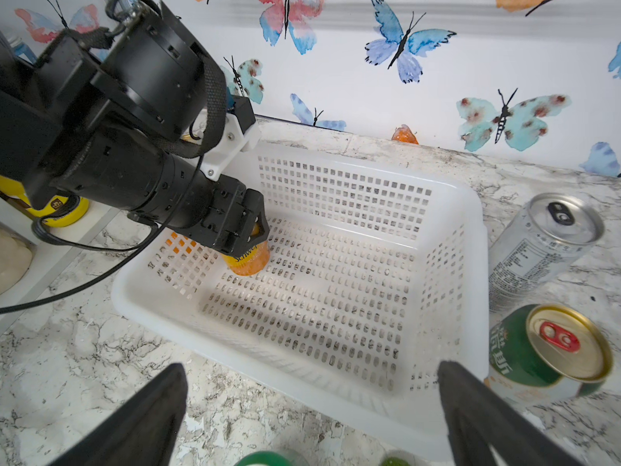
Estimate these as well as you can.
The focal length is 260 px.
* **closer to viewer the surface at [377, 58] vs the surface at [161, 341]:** the surface at [161, 341]
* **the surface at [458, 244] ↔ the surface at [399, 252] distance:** 0.102 metres
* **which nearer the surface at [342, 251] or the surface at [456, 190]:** the surface at [456, 190]
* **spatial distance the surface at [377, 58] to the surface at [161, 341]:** 0.542 metres
